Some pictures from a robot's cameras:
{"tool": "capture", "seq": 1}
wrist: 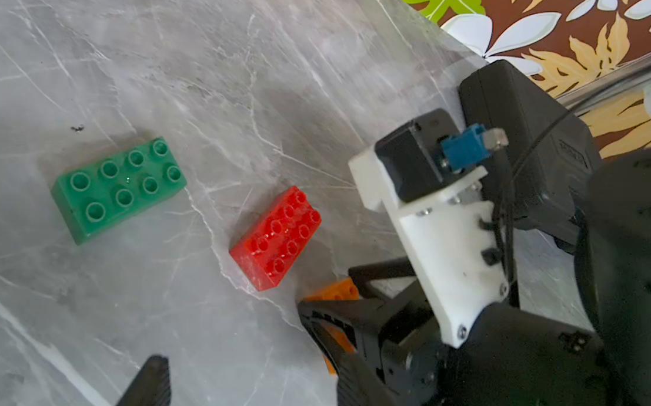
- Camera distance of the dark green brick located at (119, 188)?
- Approx. 7.6 inches.
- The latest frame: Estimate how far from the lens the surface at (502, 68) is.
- Approx. 20.6 inches.
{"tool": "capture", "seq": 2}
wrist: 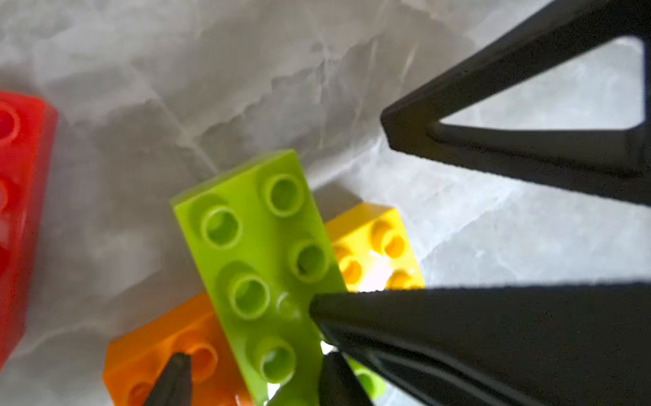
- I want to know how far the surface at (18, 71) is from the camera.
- Approx. 3.8 inches.
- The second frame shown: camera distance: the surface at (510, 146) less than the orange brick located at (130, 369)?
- No.
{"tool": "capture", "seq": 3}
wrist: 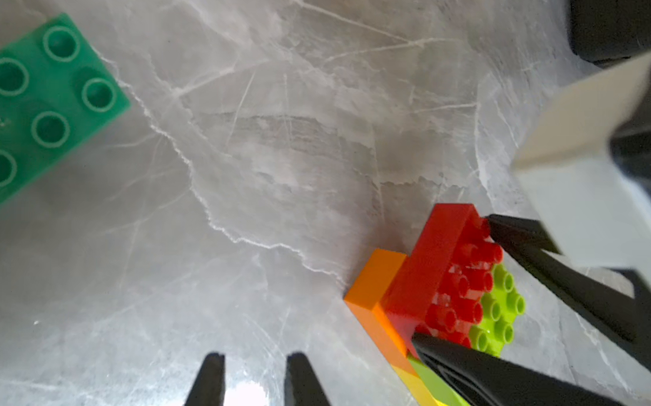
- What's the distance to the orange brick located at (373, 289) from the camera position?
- Approx. 7.9 inches.
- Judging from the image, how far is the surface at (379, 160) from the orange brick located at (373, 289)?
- Approx. 2.4 inches.
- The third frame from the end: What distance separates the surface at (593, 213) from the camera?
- Approx. 5.4 inches.
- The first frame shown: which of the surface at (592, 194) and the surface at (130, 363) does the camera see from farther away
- The surface at (130, 363).
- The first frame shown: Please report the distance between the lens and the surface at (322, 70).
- Approx. 15.0 inches.
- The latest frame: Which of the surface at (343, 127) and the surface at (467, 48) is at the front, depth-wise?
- The surface at (343, 127).
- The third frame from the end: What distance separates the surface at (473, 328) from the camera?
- Approx. 8.1 inches.
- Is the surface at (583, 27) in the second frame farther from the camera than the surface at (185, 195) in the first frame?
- No.
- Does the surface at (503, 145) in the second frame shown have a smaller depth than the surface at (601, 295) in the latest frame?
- Yes.
